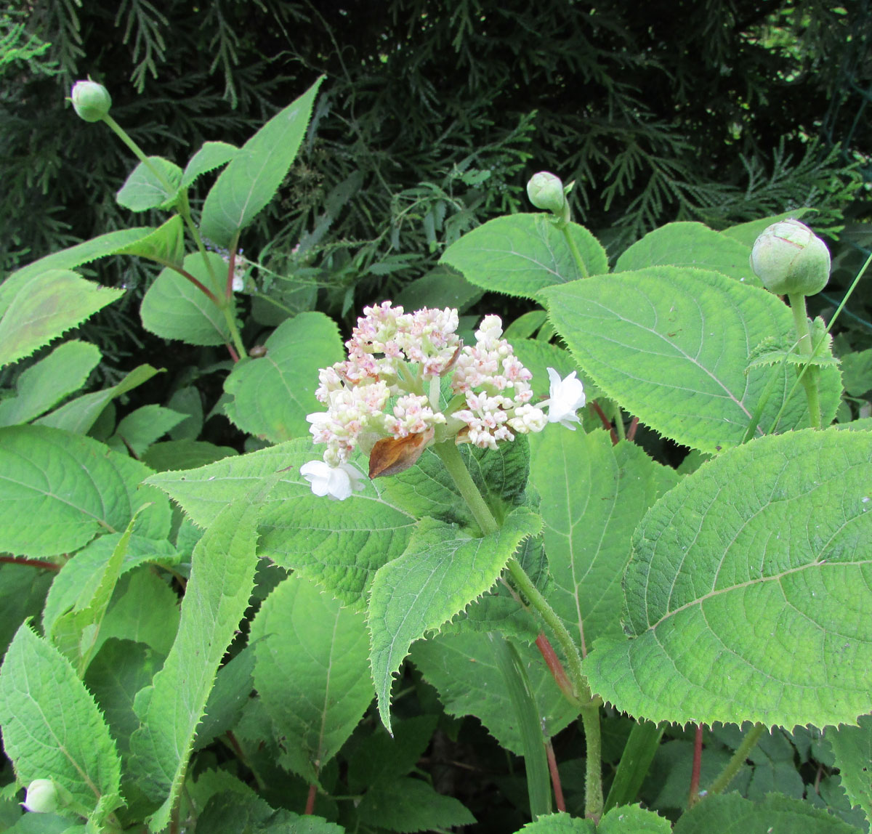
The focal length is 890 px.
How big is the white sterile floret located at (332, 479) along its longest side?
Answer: about 22 mm
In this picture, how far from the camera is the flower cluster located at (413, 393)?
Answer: about 320 mm
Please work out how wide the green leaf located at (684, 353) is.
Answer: about 73 mm
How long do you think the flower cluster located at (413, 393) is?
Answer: about 94 mm
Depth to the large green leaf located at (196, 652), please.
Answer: about 344 mm
